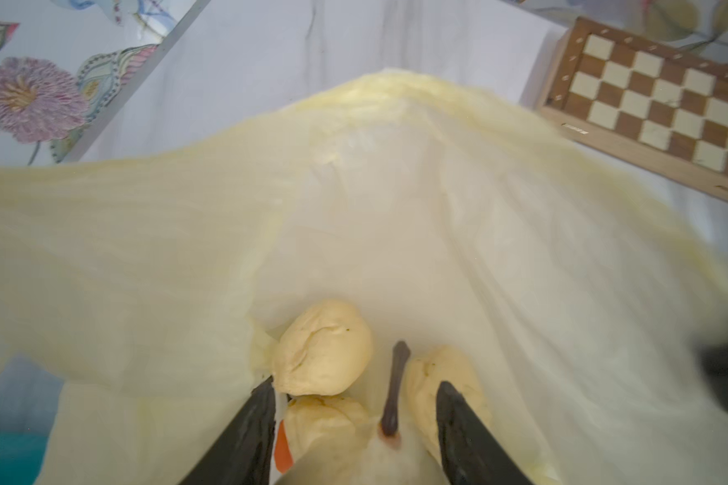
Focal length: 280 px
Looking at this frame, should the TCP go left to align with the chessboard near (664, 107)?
no
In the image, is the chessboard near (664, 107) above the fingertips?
Yes.
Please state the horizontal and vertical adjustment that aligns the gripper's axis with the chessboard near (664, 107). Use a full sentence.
To line the gripper up with the chessboard near (664, 107) in its own frame, it should move 12.5 inches right and 2.9 inches up.
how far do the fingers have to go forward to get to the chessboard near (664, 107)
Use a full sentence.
Depth-wise, along the approach, the chessboard near (664, 107) lies in front of the fingers by 9.9 inches.
